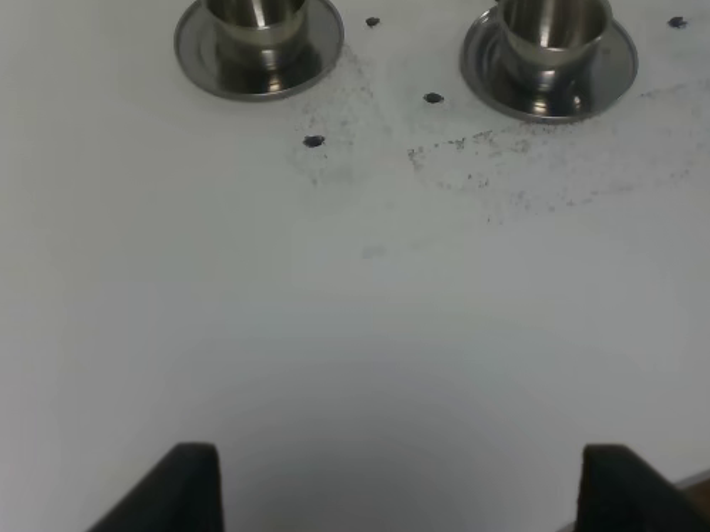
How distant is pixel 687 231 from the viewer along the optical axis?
1.300ft

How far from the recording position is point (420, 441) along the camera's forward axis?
13.53 inches

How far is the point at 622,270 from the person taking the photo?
1.265 feet

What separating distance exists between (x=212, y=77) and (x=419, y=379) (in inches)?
7.78

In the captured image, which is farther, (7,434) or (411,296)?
(411,296)

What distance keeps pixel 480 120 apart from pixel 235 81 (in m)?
0.127

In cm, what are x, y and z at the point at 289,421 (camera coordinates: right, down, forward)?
(-2.6, 6.3, 34.9)

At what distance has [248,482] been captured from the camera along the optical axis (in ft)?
1.098

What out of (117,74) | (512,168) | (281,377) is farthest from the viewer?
(117,74)

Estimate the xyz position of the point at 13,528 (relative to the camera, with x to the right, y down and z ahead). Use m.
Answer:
(-0.127, 0.098, 0.329)

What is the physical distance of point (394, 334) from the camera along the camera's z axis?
370mm

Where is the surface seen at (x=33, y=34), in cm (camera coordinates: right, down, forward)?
(-17.4, -12.5, 47.7)

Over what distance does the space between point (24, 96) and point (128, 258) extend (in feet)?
0.399

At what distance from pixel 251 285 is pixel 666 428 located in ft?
0.606

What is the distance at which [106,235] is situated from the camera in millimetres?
402

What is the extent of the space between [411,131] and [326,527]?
0.201 meters

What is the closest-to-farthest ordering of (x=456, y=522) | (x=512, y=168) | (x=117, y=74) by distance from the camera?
(x=456, y=522) → (x=512, y=168) → (x=117, y=74)

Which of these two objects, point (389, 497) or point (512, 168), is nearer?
point (389, 497)

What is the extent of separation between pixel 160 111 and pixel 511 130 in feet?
0.586

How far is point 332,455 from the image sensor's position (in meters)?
0.342

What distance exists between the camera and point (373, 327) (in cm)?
37.2

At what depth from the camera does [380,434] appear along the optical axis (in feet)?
1.135

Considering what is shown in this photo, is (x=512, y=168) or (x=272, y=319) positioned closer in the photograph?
(x=272, y=319)
